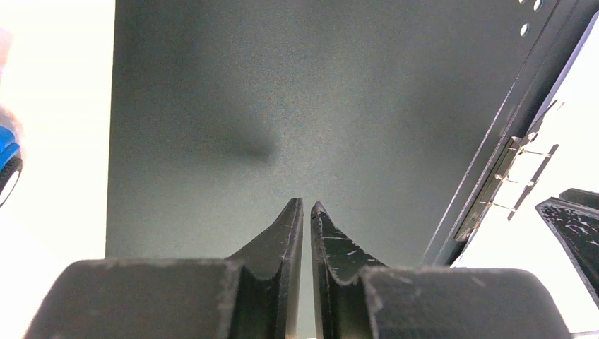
<question>In this picture, how far from the camera is the blue toy truck located at (11, 162) in inches? No need to be exact.</question>
<answer>5</answer>
<question>How far to the side of the end effector does the blue toy truck located at (11, 162) lie in inches? No need to be exact.</question>
<answer>left: 5</answer>
